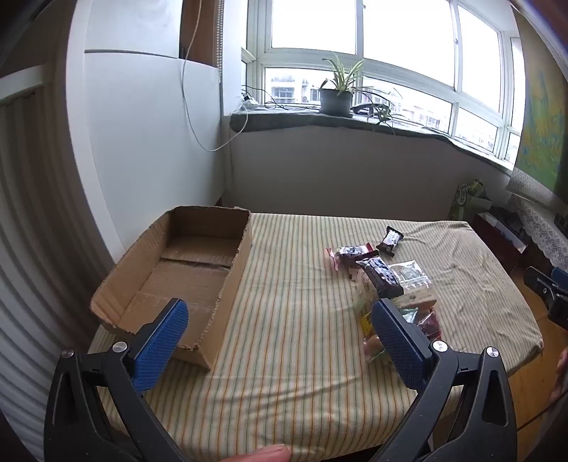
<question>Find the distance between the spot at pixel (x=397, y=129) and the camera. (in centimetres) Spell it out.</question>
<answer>Sixty-nine centimetres.</answer>
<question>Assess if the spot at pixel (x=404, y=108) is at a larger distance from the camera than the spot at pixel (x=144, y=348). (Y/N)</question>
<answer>Y.</answer>
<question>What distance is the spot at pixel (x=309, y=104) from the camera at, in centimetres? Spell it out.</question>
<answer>One hundred thirty-one centimetres.</answer>
